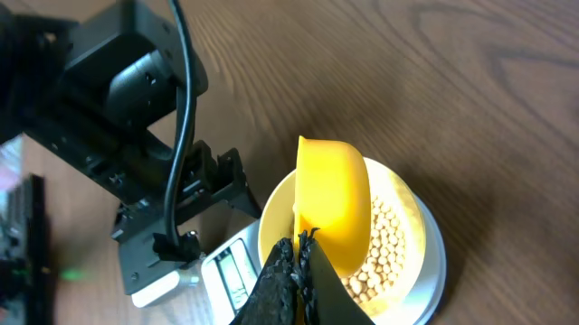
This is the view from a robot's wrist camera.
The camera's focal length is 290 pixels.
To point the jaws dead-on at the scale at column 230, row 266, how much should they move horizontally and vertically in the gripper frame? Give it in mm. Aligning the claw with the scale at column 230, row 266 in the end effector's frame takes 59 mm to the left and 152 mm down.
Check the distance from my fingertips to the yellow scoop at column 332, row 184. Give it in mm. The yellow scoop at column 332, row 184 sits 36 mm from the gripper's fingertips.
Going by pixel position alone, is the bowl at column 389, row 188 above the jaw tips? Yes.
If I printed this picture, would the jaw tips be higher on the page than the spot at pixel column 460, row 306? Yes.
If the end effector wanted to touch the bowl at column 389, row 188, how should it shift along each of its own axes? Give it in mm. Using the gripper's own axes, the move from the fingertips to the bowl at column 389, row 188 is 74 mm to the right, 36 mm down and 115 mm forward.
